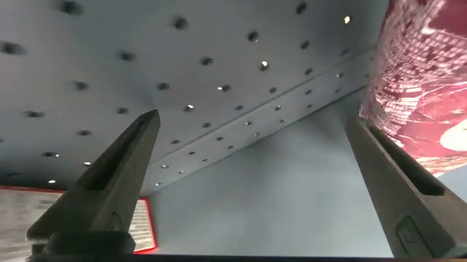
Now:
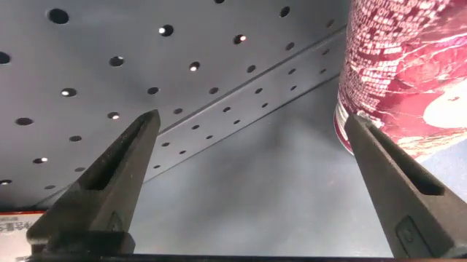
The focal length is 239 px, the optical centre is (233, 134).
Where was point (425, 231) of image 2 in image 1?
on the gripper
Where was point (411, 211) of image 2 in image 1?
on the gripper
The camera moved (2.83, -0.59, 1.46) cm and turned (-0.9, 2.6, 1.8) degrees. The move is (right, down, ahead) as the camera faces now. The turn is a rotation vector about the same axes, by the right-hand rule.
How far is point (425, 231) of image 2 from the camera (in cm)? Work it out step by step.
Match in image 1: it moves with the camera, so can't triangulate
Estimated depth ≈ 7.3 cm
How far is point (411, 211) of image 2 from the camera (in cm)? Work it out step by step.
Match in image 1: it moves with the camera, so can't triangulate
Estimated depth ≈ 7.9 cm
